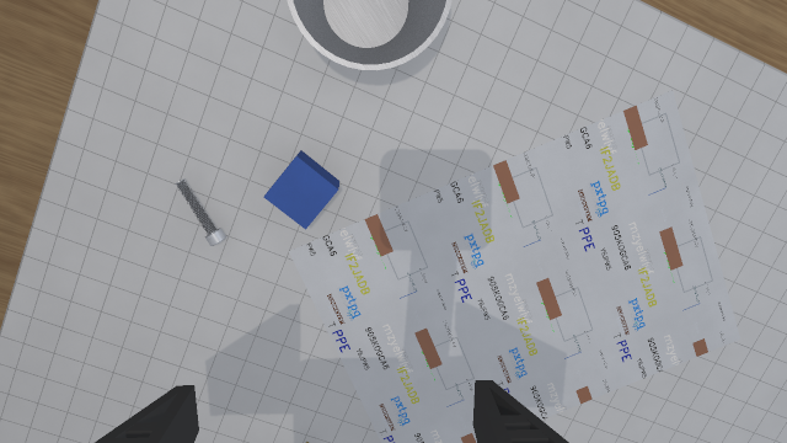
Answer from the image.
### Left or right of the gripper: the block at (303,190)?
Left

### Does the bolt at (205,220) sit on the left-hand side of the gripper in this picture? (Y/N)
Y

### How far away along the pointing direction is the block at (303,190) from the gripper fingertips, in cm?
22.4 centimetres

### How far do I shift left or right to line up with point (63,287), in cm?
21.1 centimetres to the left

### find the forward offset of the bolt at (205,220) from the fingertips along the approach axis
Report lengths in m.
0.247 metres

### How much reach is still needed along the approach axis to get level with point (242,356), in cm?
25.2 centimetres

